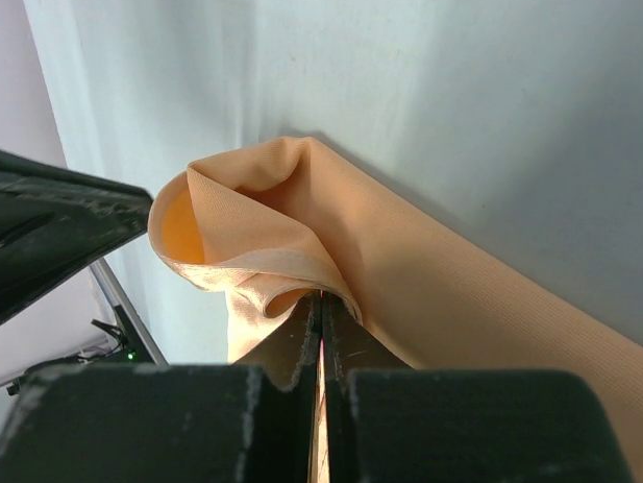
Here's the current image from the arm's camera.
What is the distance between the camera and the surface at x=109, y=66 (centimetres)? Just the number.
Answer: 30.0
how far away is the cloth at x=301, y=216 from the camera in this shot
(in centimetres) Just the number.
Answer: 14.6
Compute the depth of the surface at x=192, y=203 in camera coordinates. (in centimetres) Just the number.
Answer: 14.0
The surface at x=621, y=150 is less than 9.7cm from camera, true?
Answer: Yes.
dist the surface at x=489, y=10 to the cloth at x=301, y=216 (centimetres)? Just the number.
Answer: 8.5
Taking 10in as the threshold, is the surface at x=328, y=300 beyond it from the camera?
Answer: No.
